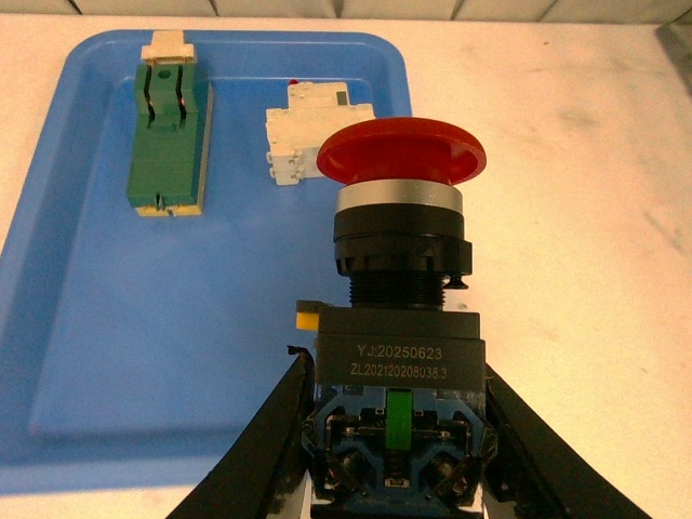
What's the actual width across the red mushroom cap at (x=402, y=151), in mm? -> 12 mm, roughly.
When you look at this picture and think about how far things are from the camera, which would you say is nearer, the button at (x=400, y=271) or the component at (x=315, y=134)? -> I'd say the button.
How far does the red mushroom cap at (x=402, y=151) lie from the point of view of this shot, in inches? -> Its depth is about 3.4 in.
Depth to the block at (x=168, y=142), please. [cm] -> Close to 29.5 cm.
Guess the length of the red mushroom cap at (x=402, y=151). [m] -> 0.033 m or so.
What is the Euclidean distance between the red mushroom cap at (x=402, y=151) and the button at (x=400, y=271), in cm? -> Straight line: 2.4 cm.
